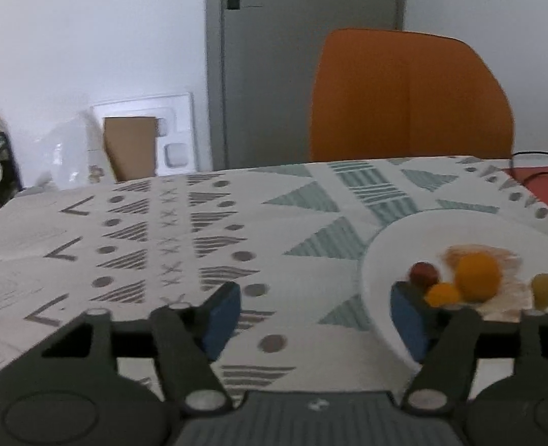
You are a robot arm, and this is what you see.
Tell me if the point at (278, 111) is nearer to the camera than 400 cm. Yep.
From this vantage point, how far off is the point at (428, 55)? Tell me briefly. Somewhere near 71.0 cm.
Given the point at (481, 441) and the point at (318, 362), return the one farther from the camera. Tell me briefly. I think the point at (318, 362).
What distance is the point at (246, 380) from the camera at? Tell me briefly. It's about 22.9 cm away.
